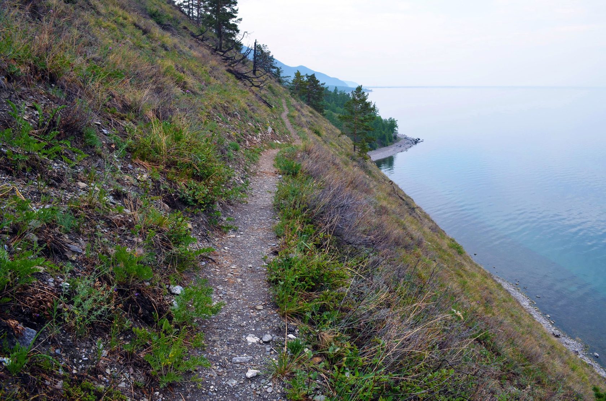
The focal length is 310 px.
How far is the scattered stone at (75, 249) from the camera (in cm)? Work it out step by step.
Edges: (66, 246), (83, 251)
True size ≈ 16.7 cm
Size in the image = √((83 − 66)² + (251 − 246)²) = 18 px
Depth = focal length × true size ÷ size in the image = 310 × 16.7 ÷ 18 = 287.6 cm
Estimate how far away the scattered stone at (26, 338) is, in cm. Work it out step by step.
Edges: (32, 328), (21, 346)
True size ≈ 14.2 cm
Size in the image = √((32 − 21)² + (346 − 328)²) = 21 px
Depth = focal length × true size ÷ size in the image = 310 × 14.2 ÷ 21 = 209.6 cm
